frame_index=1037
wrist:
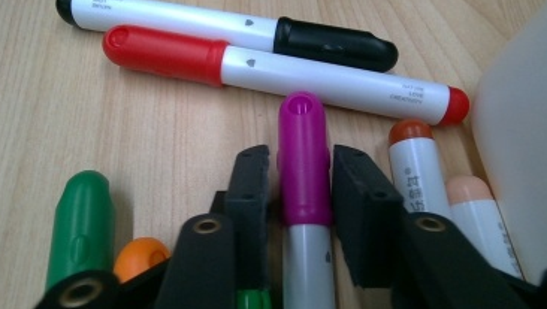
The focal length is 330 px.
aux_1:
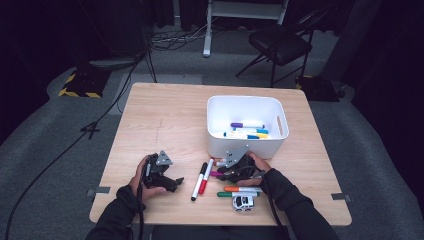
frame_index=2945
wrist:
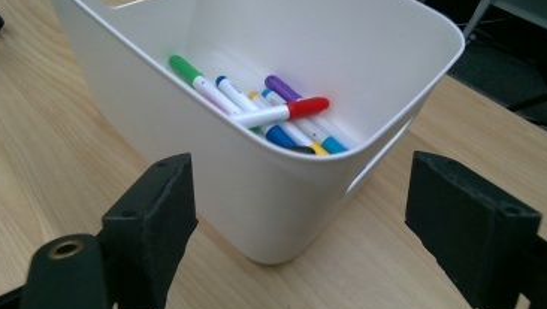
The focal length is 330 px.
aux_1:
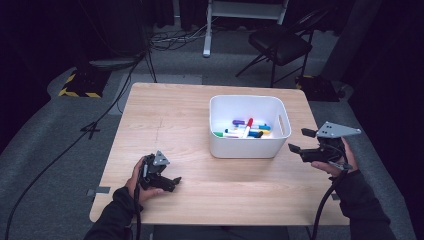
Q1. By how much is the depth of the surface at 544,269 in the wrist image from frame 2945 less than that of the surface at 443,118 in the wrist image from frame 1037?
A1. 53mm

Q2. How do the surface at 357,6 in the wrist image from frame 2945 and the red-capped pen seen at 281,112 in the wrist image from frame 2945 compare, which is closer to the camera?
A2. the surface at 357,6 in the wrist image from frame 2945

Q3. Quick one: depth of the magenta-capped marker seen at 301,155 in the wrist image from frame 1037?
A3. approx. 86mm

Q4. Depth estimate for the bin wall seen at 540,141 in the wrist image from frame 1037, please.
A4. approx. 86mm

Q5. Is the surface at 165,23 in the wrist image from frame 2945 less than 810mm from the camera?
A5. yes

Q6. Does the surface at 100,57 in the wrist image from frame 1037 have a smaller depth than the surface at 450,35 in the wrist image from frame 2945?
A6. yes

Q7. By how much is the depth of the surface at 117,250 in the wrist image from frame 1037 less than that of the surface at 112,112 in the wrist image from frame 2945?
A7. 163mm

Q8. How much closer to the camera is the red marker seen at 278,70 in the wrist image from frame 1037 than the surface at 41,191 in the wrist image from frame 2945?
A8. 143mm

